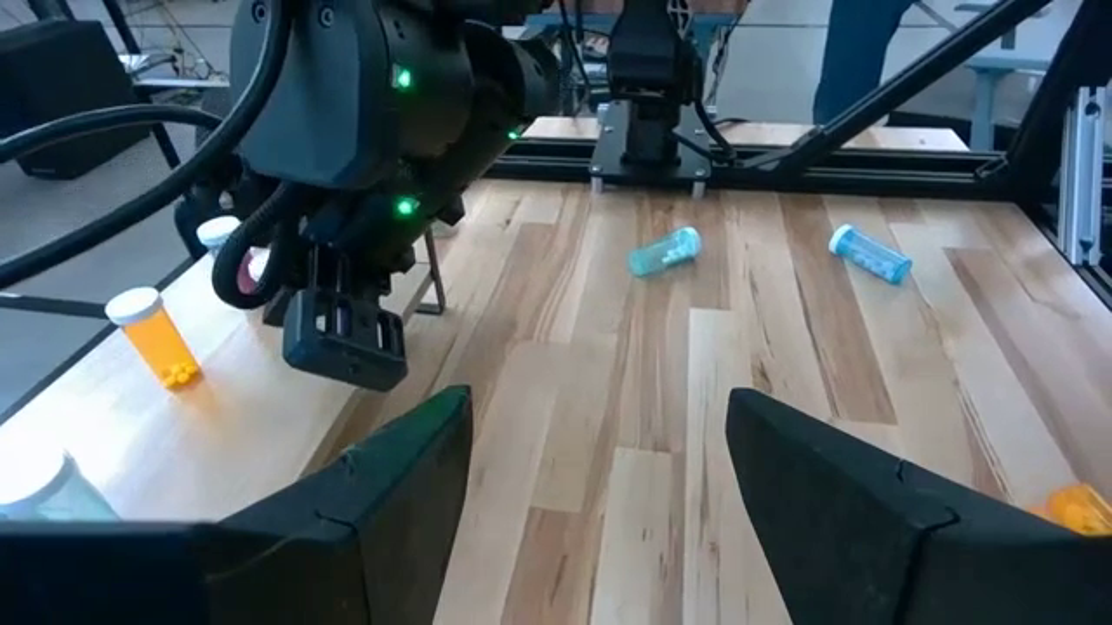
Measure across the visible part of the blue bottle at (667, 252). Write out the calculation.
True size ~ 6.5 cm
Endpoints: (630, 270), (699, 237)
Size in the image = sqrt((699 - 630)**2 + (270 - 237)**2) = 76 px
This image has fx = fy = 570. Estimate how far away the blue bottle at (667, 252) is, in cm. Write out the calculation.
Distance = focal length * true size / size in the image = 570 * 6.5 / 76 = 48.8 cm
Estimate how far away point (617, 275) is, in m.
0.49
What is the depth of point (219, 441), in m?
0.30
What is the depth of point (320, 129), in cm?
19.0
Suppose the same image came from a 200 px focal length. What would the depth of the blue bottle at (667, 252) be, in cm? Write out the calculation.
Distance = focal length * true size / size in the image = 200 * 6.5 / 76 = 17.1 cm
